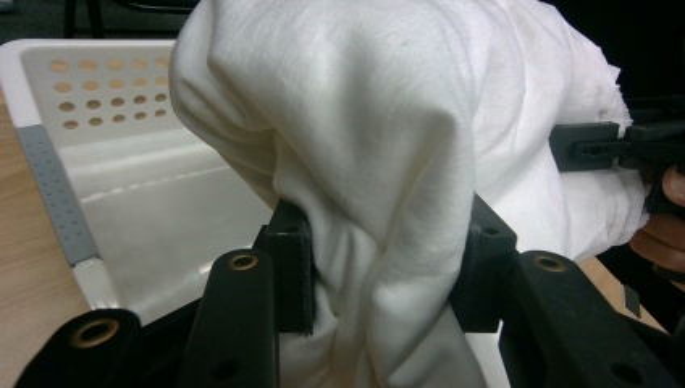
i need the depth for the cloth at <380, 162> about 74 mm
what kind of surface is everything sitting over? It looks like a light wood-coloured tabletop.
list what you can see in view white cloth, white basket with a grey handle, black grippers, part of a hand
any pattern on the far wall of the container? rows of round holes
